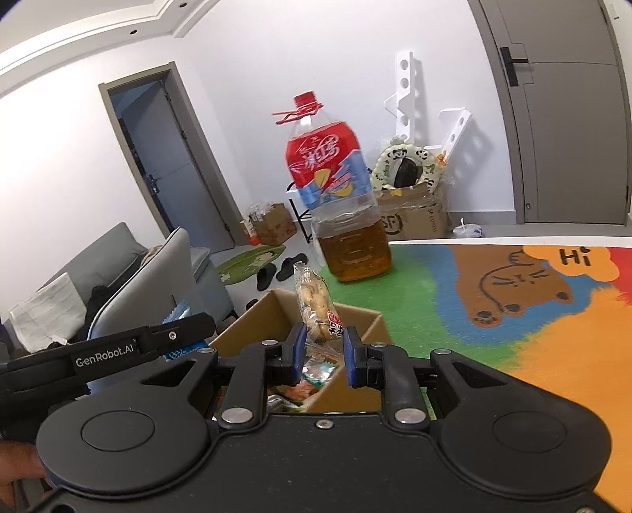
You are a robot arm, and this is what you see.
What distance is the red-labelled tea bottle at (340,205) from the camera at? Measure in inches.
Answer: Approximately 16.0 inches.
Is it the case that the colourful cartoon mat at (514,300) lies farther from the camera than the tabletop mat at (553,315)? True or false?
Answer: true
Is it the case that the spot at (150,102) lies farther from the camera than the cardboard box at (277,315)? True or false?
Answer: true
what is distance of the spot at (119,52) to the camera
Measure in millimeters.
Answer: That's 1573 millimeters.
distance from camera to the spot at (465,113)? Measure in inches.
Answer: About 52.3 inches.
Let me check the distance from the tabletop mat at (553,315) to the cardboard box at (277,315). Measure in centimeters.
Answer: Estimated: 33.2 centimeters.
